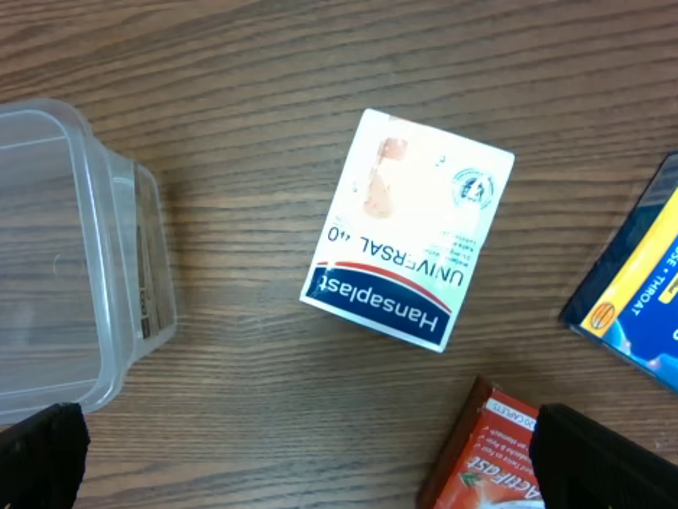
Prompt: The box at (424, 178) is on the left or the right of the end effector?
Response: right

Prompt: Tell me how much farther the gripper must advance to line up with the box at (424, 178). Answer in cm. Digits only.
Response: 16.3

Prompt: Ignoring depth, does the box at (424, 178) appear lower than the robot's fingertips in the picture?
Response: no

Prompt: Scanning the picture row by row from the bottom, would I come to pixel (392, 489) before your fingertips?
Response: yes

